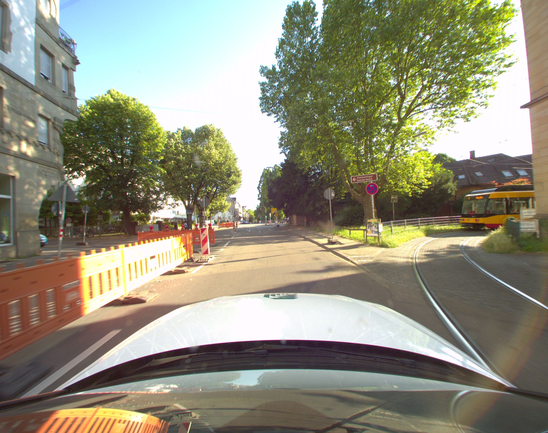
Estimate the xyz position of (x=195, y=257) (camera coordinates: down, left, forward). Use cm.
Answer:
(167, 332, 827)

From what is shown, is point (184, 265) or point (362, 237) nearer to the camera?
point (184, 265)

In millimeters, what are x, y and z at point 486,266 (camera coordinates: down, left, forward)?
(1338, -5544, 5446)

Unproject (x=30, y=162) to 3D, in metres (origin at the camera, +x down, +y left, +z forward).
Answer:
(-2.63, 12.41, 10.30)

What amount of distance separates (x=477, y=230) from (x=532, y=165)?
7662 millimetres

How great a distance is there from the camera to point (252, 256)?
27.4ft

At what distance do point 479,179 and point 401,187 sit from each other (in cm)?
1293

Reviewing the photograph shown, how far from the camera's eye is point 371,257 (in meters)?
6.81

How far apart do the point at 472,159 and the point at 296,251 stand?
35680 mm

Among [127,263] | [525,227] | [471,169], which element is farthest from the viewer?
[471,169]

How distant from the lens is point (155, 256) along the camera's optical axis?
5373 mm

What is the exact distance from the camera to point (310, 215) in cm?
3047

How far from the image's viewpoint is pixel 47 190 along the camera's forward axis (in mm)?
11167

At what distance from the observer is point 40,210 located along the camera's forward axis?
10.7 m

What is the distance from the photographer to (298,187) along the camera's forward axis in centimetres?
2704

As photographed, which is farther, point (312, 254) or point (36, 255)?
point (36, 255)

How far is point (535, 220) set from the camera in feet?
27.0

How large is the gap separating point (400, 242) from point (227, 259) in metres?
8.32

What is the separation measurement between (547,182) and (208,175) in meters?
29.6

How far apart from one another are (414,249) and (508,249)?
2739mm

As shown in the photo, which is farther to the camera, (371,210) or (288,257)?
(371,210)

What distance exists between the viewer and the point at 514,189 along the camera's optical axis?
15.6m

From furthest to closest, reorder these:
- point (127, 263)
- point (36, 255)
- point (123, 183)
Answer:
point (123, 183) > point (36, 255) > point (127, 263)
